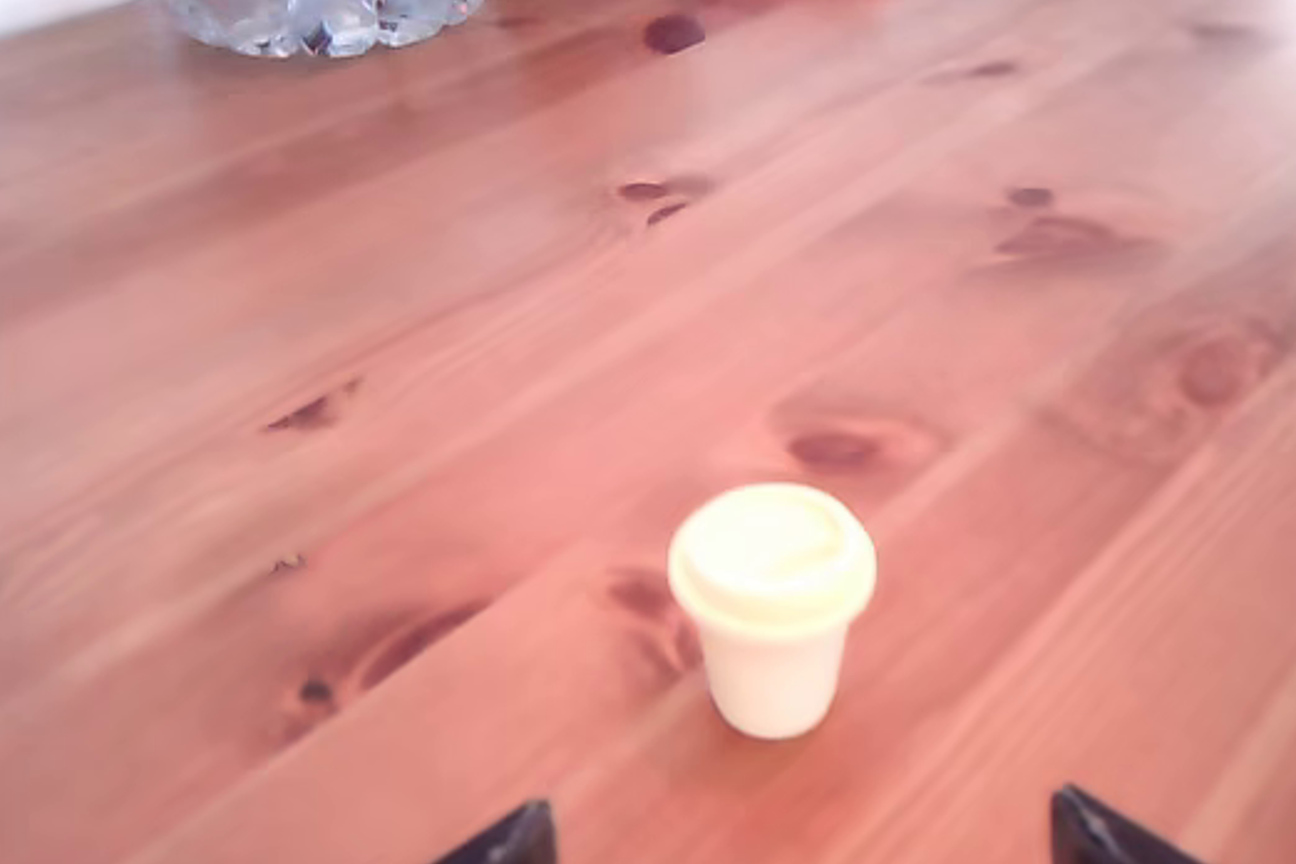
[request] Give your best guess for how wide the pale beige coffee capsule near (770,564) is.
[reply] Around 3.3 cm across.
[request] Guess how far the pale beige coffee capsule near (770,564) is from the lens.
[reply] About 19.3 cm.
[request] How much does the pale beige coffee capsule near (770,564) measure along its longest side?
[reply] It measures roughly 4.6 cm.
